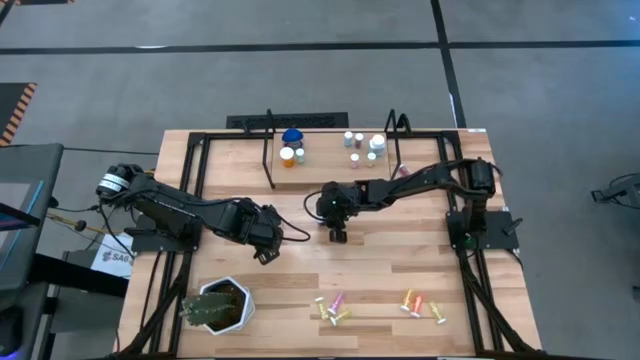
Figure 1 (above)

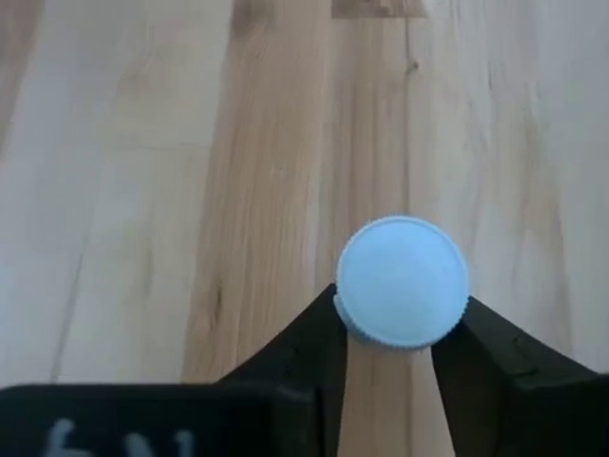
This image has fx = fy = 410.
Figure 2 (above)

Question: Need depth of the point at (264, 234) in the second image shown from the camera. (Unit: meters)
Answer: around 0.153 m

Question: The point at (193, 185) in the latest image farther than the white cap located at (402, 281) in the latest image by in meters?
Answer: around 0.087 m

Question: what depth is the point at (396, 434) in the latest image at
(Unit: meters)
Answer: around 0.127 m

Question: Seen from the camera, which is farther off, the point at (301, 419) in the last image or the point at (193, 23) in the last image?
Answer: the point at (193, 23) in the last image

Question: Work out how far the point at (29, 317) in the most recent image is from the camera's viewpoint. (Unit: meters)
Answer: around 0.157 m

